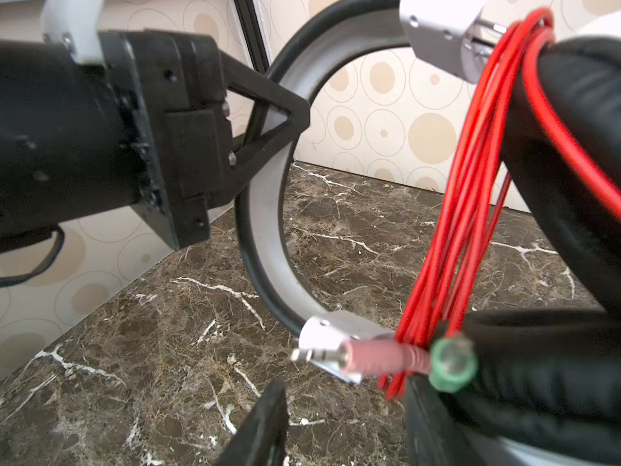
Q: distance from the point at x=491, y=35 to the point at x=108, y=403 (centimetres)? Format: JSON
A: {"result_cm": 54.5}
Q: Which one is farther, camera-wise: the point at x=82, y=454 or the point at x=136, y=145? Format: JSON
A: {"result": "point at x=82, y=454"}
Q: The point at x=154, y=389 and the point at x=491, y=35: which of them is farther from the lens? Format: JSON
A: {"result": "point at x=154, y=389"}
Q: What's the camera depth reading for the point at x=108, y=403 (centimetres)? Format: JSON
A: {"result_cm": 42.8}
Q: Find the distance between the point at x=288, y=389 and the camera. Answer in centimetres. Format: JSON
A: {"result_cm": 37.7}
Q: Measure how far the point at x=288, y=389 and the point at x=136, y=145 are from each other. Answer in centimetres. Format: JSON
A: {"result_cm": 34.4}
